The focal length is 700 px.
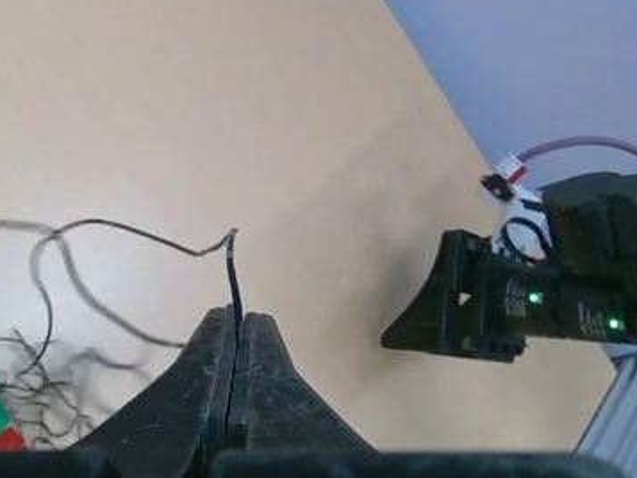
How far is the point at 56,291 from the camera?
1.590 ft

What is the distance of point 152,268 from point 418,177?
33.8 centimetres

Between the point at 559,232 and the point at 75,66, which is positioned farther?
the point at 75,66

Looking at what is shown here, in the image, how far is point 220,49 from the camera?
2.114 feet

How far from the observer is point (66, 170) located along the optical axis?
1.694 ft

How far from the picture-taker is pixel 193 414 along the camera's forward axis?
0.286ft

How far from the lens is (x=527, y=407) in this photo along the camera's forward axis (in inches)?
29.87

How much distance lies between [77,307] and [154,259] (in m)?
0.074

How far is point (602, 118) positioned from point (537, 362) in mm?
273

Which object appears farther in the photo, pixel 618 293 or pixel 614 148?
pixel 614 148

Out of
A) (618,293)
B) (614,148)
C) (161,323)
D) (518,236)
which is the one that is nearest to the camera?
(618,293)

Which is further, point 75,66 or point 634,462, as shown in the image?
point 634,462

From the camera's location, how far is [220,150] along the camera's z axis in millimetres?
610

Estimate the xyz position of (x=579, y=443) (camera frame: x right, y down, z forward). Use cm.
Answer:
(28.9, 22.8, 79.6)

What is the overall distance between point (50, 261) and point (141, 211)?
0.086 m

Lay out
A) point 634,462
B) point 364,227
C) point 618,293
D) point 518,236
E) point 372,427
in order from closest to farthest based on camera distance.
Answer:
point 618,293
point 518,236
point 372,427
point 364,227
point 634,462

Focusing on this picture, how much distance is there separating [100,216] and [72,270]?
4.9cm

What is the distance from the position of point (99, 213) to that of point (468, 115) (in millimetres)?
491

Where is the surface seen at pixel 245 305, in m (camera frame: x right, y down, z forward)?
(-0.062, 0.056, 0.579)

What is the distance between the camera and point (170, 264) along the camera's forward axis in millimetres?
547

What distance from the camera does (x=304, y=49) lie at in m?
0.712

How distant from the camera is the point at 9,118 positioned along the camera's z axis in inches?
19.69

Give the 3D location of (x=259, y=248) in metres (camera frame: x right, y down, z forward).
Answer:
(-0.052, 0.009, 0.605)
